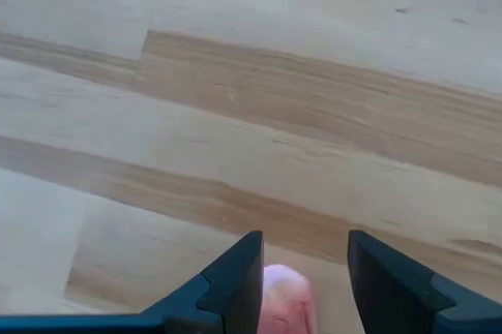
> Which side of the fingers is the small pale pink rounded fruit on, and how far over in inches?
0.3 inches to the left
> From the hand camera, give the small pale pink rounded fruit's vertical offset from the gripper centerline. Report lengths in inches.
1.3 inches down
